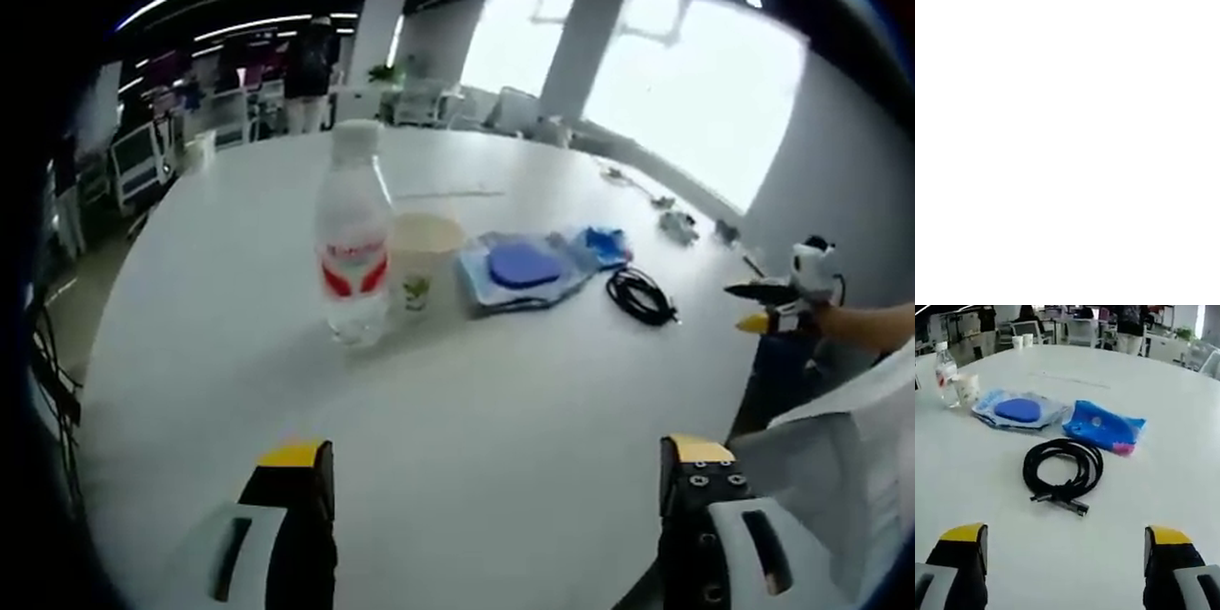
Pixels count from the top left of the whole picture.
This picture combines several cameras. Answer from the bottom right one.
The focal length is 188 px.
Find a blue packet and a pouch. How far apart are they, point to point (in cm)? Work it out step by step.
Blue packet: at (1102, 425), depth ≈ 32.7 cm
Pouch: at (1018, 409), depth ≈ 37.6 cm
Offset in the image plane ≈ 16.6 cm
Depth offset = 37.6 − 32.7 = 4.9 cm
Distance = √(offset in the image plane² + depth offset²) = √(16.6² + 4.9²) = 17.3 cm
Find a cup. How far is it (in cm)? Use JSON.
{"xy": [967, 389], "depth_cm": 39.0}
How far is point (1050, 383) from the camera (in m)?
0.524
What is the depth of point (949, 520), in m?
0.193
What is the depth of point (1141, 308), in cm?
188.5
